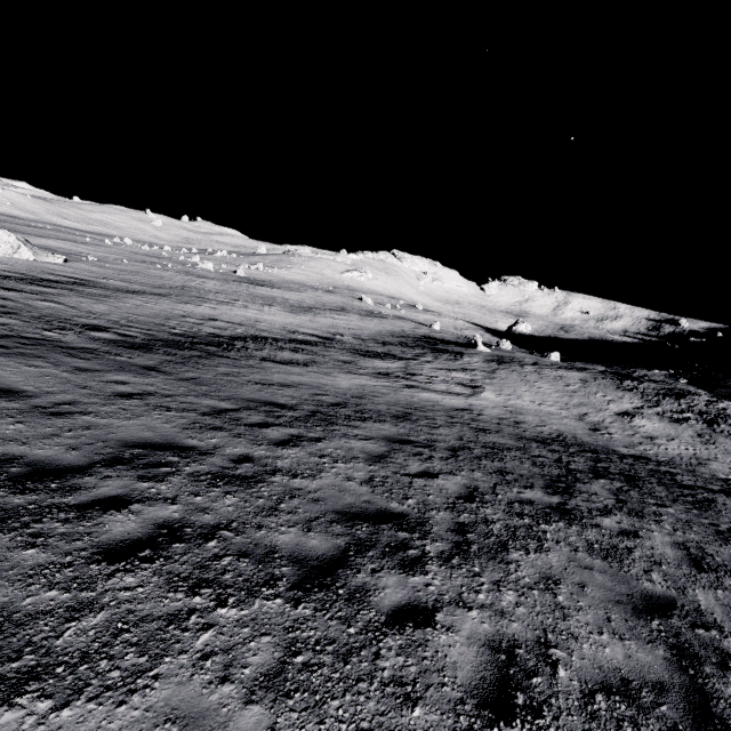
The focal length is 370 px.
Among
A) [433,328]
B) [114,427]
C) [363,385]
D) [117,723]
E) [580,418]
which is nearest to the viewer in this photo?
[117,723]

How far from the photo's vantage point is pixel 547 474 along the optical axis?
9.88m

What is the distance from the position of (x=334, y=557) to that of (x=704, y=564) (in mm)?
7044

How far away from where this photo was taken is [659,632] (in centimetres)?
474

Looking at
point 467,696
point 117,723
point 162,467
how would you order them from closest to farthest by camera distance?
point 117,723 → point 467,696 → point 162,467

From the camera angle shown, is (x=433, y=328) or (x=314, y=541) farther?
(x=433, y=328)

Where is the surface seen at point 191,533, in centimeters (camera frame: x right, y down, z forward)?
(-220, 212, 461)

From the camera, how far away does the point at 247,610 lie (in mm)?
3691

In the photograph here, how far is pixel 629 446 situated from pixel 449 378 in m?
9.26

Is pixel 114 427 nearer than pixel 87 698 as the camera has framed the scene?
No

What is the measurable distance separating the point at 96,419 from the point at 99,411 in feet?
1.54

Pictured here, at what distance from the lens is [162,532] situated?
4.52 m

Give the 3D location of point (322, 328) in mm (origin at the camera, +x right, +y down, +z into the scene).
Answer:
(-3761, -3260, 32094)

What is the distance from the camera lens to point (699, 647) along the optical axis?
4.62 m

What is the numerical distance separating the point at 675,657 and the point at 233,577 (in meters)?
5.30

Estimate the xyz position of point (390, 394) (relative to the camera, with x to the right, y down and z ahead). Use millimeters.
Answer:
(1049, 1244, 15609)

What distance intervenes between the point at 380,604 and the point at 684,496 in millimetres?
11069

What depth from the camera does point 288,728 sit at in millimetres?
2758

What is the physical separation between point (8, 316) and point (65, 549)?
48.8 feet

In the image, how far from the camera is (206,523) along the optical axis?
487 centimetres

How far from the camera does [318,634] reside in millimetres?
3600

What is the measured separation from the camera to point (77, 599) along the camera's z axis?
3.41m

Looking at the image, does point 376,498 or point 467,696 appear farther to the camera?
point 376,498
